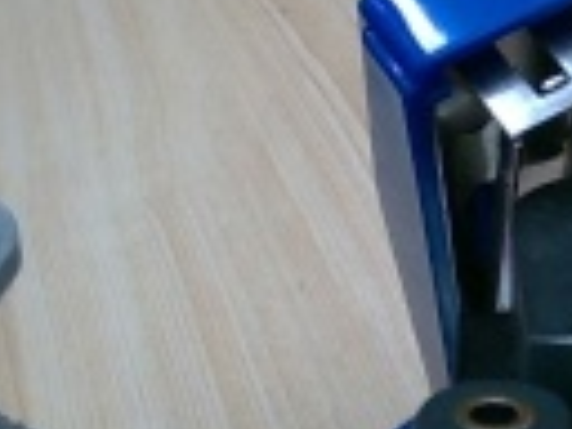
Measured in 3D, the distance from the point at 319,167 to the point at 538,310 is 0.210 m.
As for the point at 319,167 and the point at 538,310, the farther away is the point at 319,167.
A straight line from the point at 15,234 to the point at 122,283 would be 0.202 m long.
